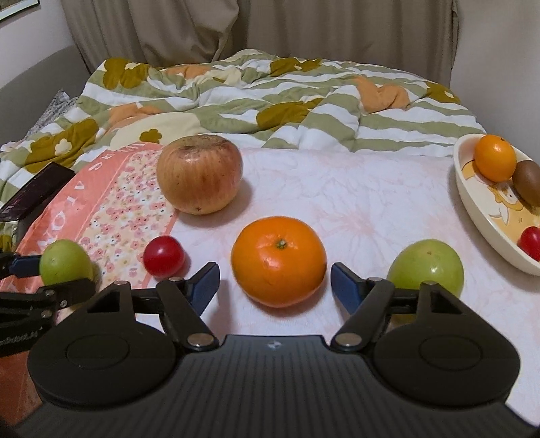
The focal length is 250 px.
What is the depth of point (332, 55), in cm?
110.9
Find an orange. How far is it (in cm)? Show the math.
Pixel: (278, 257)
Edge pixels: (258, 219), (299, 302)
Size in pixels = sqrt((299 - 258)**2 + (302 - 219)**2) = 93 px
True size ~ 5.5 cm
Depth = focal length * true size / size in pixels = 250 * 5.5 / 93 = 14.8 cm
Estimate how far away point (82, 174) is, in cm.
25.7
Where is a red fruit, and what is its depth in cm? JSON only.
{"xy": [164, 256], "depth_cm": 16.2}
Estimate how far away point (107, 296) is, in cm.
7.2
